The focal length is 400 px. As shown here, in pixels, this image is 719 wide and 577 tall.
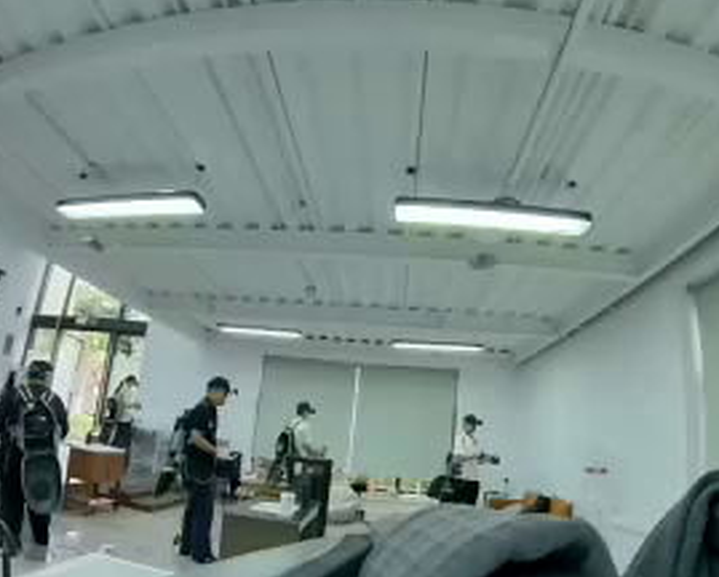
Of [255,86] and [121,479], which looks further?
[121,479]

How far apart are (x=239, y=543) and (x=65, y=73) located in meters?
2.634

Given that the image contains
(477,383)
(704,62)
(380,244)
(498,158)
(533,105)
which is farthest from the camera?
(477,383)

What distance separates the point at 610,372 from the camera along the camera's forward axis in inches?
136.73

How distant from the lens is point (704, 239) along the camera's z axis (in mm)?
2404

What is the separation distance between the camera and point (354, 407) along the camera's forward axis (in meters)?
3.949

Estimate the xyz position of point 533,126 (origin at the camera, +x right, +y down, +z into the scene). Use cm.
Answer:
(79.6, -76.7, 174.5)

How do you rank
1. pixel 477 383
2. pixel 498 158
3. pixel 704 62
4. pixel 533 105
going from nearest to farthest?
pixel 704 62 → pixel 533 105 → pixel 498 158 → pixel 477 383

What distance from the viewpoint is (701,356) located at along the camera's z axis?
244.2 centimetres

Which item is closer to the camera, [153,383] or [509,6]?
[509,6]

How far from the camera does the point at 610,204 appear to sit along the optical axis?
2.480 meters

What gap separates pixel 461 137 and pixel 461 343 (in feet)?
7.570

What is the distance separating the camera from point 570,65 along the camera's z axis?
1.428m

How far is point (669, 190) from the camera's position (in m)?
2.210

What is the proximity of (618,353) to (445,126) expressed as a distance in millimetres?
2786

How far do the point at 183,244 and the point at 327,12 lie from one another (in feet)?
8.147

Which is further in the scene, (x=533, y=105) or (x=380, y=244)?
(x=380, y=244)

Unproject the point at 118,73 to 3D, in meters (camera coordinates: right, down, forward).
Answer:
(-1.285, -1.179, 1.901)

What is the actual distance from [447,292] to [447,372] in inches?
32.70

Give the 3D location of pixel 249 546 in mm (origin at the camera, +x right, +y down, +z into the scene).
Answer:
(-639, 1452, 1981)

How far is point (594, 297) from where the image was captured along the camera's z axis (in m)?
3.572

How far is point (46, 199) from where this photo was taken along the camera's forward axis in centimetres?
308.5

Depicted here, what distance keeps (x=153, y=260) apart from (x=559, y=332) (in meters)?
4.220
